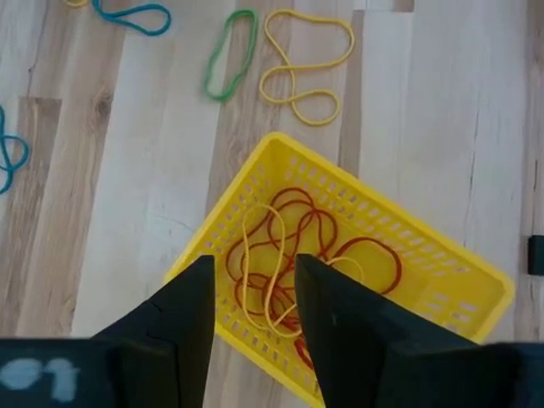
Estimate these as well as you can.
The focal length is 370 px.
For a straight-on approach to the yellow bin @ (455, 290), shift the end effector 12.7 cm right and 6.5 cm down.
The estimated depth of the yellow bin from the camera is 21.7 cm.
